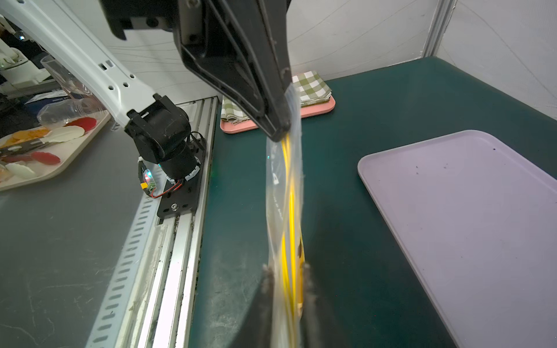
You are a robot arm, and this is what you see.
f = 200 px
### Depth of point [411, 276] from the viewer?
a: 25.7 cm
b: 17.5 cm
a

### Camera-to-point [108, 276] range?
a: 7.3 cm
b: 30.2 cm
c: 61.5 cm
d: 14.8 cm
b

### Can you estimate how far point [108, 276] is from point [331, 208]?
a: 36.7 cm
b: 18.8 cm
a

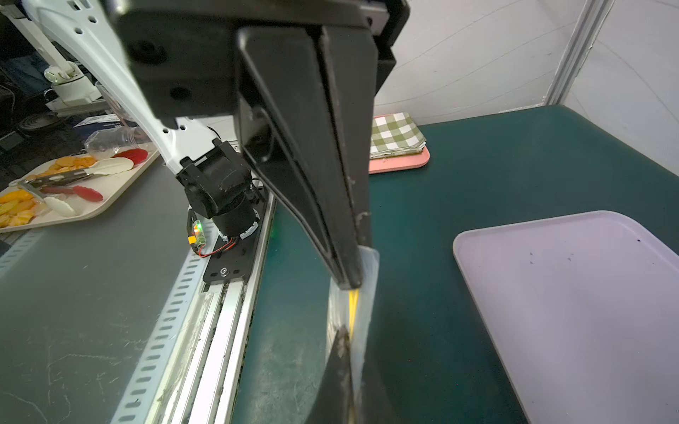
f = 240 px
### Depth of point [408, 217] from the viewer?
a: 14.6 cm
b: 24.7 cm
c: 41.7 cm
c

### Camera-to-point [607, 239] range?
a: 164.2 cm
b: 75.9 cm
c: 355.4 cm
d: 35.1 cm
d

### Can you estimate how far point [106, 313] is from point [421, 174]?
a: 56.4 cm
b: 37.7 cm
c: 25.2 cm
a

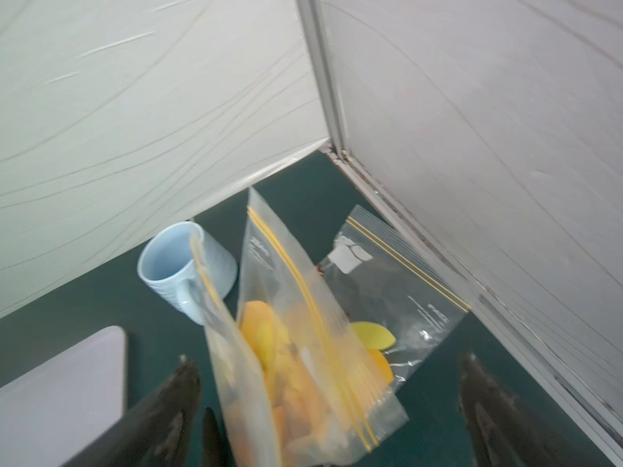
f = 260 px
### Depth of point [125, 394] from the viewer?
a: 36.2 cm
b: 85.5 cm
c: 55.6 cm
a

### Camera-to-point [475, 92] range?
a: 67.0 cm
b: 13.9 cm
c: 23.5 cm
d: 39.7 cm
c

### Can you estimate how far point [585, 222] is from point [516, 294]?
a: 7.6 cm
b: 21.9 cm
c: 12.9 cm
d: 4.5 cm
c

